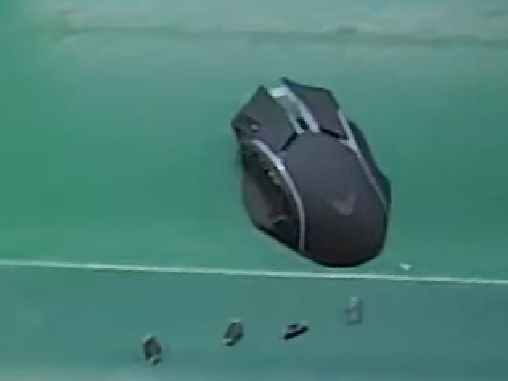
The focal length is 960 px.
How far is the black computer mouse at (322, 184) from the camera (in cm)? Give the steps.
Opposite edges: (318, 86), (319, 265)
Physical span ~ 9.9 cm
Span in pixels = sqrt((319 - 318)**2 + (265 - 86)**2) = 179 px
Distance = focal length * physical span / span in pixels = 960 * 9.9 / 179 = 53.1 cm
